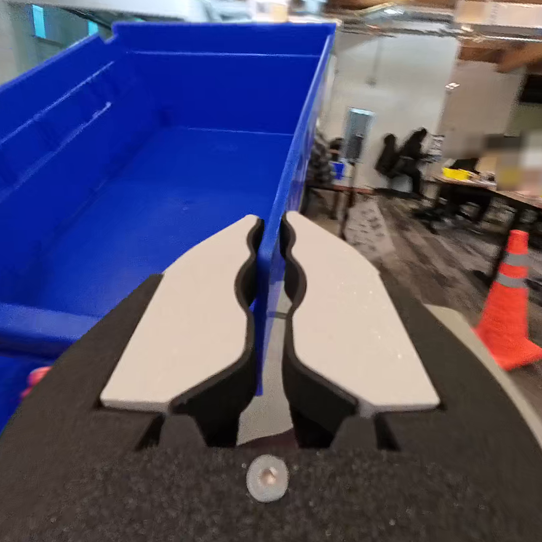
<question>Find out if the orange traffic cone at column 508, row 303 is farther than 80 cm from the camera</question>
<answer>yes</answer>
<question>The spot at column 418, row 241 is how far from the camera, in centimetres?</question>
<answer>388.2</answer>
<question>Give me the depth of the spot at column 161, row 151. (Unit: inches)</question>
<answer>13.2</answer>
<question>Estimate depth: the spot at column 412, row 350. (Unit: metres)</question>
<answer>0.075</answer>
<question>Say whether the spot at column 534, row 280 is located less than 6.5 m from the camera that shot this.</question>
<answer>yes</answer>
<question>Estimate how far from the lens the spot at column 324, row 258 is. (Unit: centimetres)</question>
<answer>10.1</answer>
